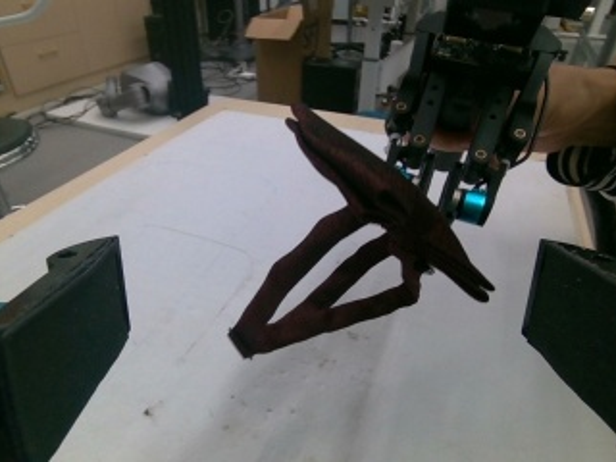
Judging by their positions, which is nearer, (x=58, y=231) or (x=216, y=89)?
(x=58, y=231)

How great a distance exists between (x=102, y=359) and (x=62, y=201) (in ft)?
1.569

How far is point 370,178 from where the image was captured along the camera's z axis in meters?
0.155

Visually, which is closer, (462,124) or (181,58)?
(462,124)

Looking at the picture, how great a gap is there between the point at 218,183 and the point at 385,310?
1.105ft

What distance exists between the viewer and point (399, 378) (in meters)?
0.278

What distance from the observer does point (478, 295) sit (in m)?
0.185

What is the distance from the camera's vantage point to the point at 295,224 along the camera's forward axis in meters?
0.420

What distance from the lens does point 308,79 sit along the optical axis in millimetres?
2246

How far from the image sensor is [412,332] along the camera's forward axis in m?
0.311

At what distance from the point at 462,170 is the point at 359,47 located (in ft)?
12.276

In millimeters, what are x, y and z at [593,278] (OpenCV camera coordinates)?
(52, 9, 79)

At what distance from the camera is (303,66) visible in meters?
2.224

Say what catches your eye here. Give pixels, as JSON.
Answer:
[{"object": "bow tie", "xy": [385, 199]}]

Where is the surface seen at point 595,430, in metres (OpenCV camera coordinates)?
(0.169, 0.117, 0.256)

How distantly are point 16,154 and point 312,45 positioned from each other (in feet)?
5.775

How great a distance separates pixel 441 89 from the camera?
22.2 cm

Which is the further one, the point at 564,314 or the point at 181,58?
the point at 181,58
